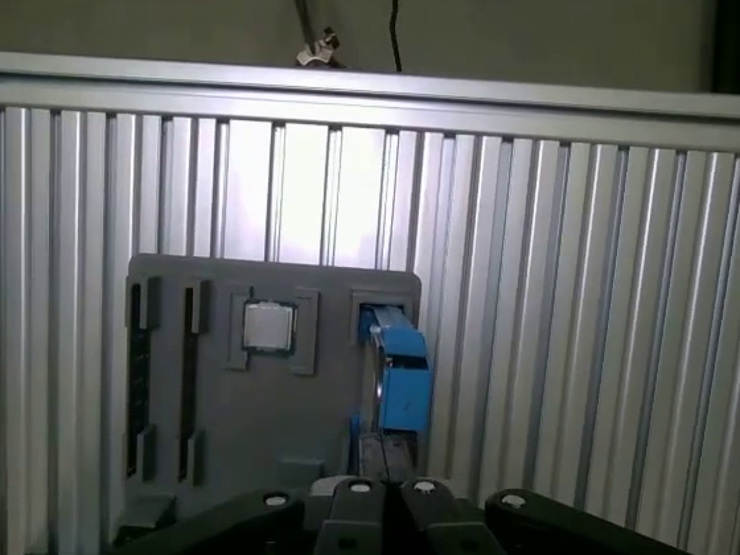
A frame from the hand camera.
Let me know the depth of the blue strip. Use mm. Return JSON.

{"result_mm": 215}

What's the small square silver chip's width in mm? Return JSON.

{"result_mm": 33}

What's the 3D distance the blue strip near [399, 375] to the small square silver chip near [268, 327] in mm? Return JSON.

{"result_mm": 159}

